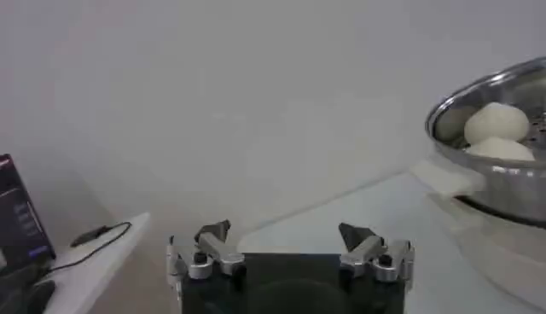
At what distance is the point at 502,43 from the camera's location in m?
0.599

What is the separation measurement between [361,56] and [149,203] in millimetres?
663

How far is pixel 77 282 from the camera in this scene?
1.612 feet

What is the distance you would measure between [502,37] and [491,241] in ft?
1.622

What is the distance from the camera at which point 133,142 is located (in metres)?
0.723

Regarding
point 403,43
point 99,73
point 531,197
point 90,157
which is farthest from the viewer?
point 90,157

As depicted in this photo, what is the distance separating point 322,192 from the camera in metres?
0.746

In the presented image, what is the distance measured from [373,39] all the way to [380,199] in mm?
360

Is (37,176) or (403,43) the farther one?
(37,176)

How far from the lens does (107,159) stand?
0.742 meters

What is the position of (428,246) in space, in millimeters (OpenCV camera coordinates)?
(275, 155, 487)

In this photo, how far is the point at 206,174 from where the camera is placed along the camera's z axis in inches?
29.27

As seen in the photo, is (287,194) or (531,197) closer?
(531,197)

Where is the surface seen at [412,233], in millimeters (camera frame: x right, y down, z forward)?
(267, 144, 528)

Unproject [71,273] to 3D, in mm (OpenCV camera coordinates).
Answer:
(-379, 220, 530)

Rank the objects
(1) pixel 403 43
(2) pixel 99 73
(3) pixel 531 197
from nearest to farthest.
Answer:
(3) pixel 531 197 < (1) pixel 403 43 < (2) pixel 99 73

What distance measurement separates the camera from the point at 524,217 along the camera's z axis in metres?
0.276

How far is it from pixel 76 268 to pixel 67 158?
33.7 centimetres

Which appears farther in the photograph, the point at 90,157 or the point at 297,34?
the point at 90,157

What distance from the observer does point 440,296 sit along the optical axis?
404mm

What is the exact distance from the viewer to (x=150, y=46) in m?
0.637

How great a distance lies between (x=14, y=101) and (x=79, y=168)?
21.9 centimetres

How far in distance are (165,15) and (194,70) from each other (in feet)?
0.418
